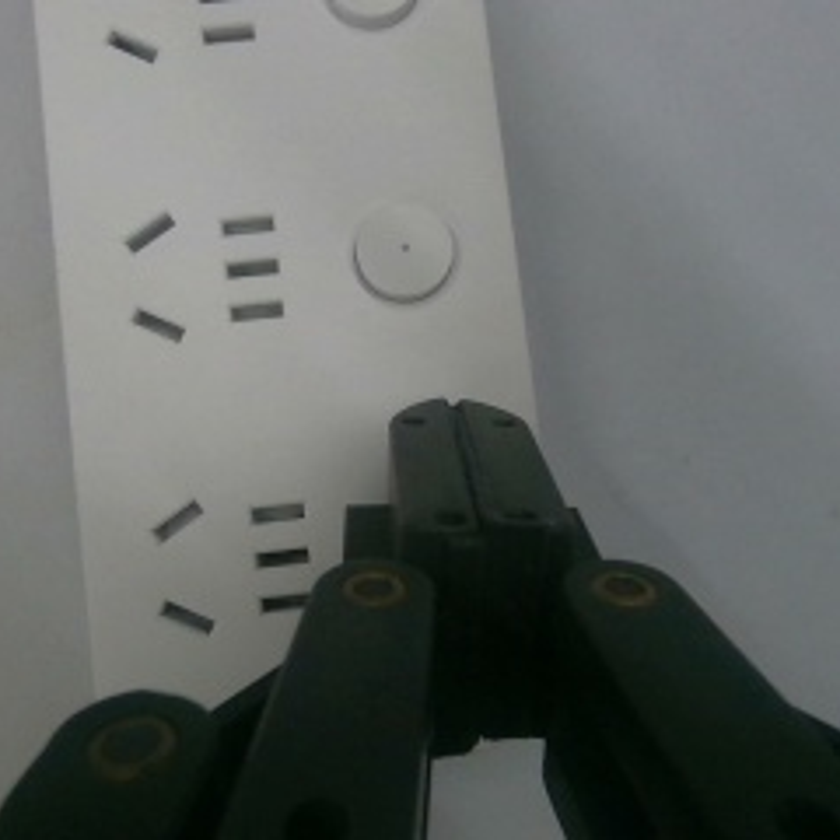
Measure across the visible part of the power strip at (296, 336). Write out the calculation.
True span ≈ 6.5 cm
Endpoints: (69, 356), (518, 317)
Span in pixels = √((518 - 69)² + (356 - 317)²) = 451 px
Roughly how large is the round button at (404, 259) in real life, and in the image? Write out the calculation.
True span ≈ 1.4 cm
Endpoints: (404, 204), (404, 302)
Span in pixels = 302 - 204 = 98 px
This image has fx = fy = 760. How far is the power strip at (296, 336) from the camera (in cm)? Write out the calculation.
Distance from the camera = focal length × true span / span in pixels = 760 × 6.5 / 451 = 11.0 cm
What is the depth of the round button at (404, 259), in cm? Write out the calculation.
Distance from the camera = focal length × true span / span in pixels = 760 × 1.4 / 98 = 10.9 cm
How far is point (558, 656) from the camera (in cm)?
7.3
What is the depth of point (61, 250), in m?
0.109
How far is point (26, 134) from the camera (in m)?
0.140
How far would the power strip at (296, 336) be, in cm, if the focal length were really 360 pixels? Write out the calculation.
Distance from the camera = focal length × true span / span in pixels = 360 × 6.5 / 451 = 5.2 cm
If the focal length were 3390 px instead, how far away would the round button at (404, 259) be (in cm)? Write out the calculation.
Distance from the camera = focal length × true span / span in pixels = 3390 × 1.4 / 98 = 48.4 cm
